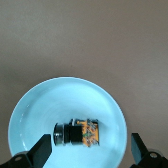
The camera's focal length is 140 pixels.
> Quick one: lateral offset from the jaws to the blue dish near <26, 105>? Round it.
left 4 inches
> fingers to the orange switch near <77, 132> how far
Round it.
about 2 inches
> What's the depth to the blue dish near <26, 105>? Round it.
about 9 inches
